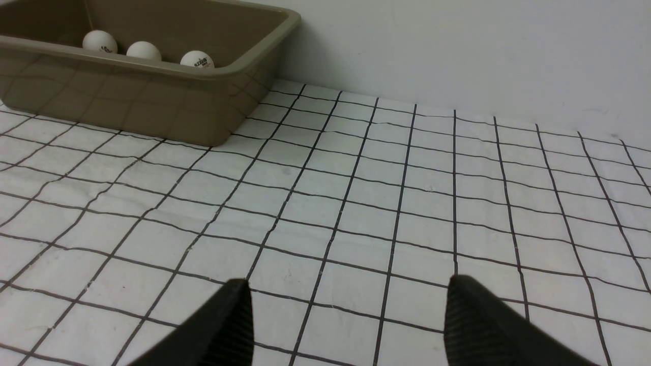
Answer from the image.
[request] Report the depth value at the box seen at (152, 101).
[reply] 42.6 cm
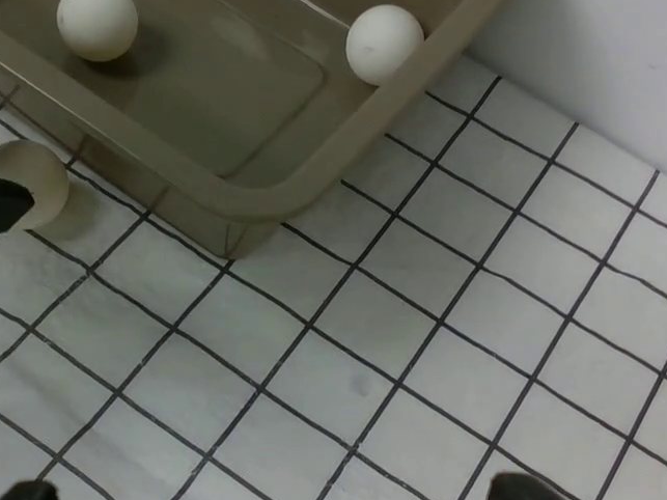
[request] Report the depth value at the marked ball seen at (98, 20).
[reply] 46.1 cm
